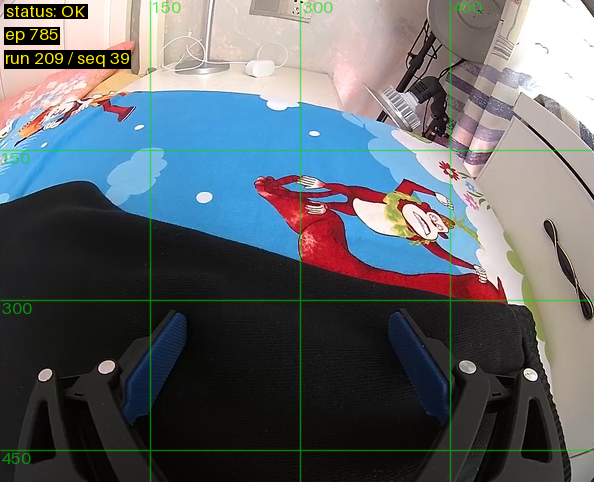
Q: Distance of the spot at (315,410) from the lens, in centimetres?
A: 8.8 cm, roughly.
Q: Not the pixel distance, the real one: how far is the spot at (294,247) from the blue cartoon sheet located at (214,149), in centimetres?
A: 13.1 cm
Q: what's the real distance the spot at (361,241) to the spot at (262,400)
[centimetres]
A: Best guess: 12.8 cm.
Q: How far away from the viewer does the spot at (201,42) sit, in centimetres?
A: Somewhere near 53.1 cm.
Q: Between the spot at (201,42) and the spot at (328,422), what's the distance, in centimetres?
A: Looks like 84.3 cm.
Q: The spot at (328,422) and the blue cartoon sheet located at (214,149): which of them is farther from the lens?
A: The farther one is the blue cartoon sheet located at (214,149).
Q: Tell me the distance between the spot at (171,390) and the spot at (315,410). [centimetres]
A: Close to 6.1 cm.
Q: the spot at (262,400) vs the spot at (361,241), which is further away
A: That's the spot at (361,241).
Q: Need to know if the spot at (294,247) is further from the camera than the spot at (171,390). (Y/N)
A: Y
